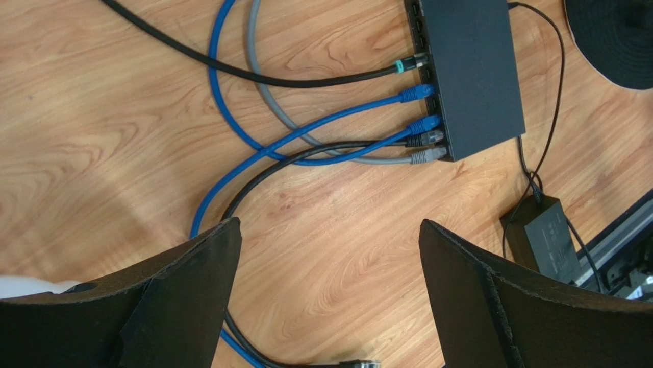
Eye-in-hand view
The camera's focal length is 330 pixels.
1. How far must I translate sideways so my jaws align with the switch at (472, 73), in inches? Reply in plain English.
Measured sideways from the fingers, the position of the switch at (472, 73) is 5.3 inches right.
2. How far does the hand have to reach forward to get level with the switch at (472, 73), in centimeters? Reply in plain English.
The approach depth from the fingertips to the switch at (472, 73) is about 20.6 centimeters.
